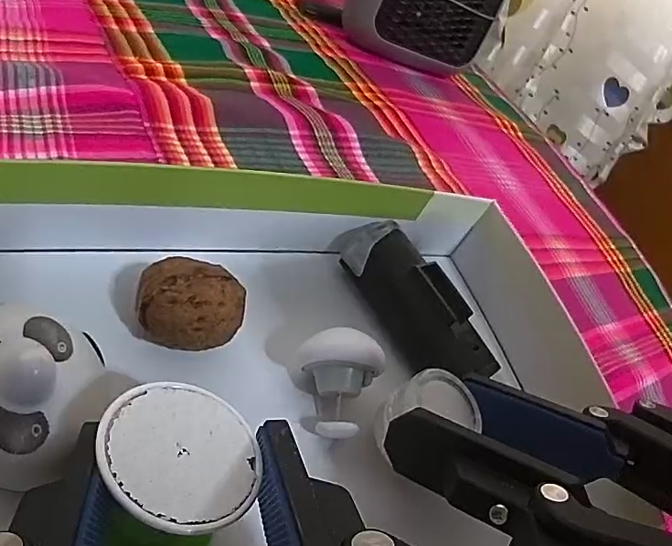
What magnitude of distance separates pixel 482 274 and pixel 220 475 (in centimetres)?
16.0

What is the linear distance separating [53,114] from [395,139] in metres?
0.179

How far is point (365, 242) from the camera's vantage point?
196 mm

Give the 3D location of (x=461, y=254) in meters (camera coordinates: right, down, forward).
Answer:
(0.055, -0.008, 0.243)

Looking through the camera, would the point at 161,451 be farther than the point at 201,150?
No

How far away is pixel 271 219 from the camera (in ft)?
0.597

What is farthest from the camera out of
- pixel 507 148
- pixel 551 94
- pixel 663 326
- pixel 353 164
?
pixel 551 94

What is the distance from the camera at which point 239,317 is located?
14.9cm

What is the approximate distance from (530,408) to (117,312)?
0.122m

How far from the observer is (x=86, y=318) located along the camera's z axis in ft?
0.471

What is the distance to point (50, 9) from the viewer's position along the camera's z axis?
253 millimetres

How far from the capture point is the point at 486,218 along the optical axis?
9.08 inches

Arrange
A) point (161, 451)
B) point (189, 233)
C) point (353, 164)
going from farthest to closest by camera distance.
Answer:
point (353, 164) → point (189, 233) → point (161, 451)

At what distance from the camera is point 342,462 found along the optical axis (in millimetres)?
155

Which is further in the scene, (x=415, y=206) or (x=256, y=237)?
(x=415, y=206)

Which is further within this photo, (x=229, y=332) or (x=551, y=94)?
(x=551, y=94)

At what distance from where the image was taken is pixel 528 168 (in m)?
0.381

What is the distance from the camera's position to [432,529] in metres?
0.155

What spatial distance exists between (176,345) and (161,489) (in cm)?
5.7

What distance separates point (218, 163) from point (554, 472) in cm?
16.6

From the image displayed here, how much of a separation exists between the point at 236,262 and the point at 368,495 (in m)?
0.086

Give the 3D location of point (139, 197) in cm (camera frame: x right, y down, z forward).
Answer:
(-5.5, -2.2, 15.1)

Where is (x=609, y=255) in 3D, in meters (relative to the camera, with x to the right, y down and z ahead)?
(0.191, -0.013, 0.356)
